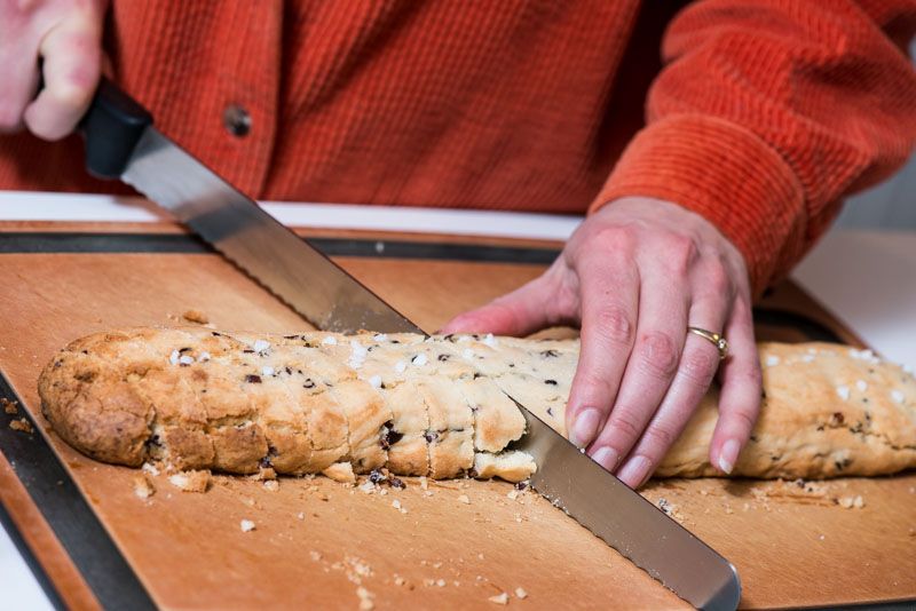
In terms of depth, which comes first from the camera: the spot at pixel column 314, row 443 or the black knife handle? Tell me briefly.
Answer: The spot at pixel column 314, row 443 is closest.
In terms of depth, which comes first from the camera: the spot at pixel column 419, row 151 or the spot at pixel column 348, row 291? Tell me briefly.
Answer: The spot at pixel column 348, row 291 is closest.
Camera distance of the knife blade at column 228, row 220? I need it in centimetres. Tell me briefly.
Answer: It's about 78.5 centimetres away.
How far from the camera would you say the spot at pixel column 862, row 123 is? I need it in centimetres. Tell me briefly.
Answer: About 85.4 centimetres.
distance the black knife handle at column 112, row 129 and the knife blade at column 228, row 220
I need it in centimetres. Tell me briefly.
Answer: Straight line: 6.8 centimetres.
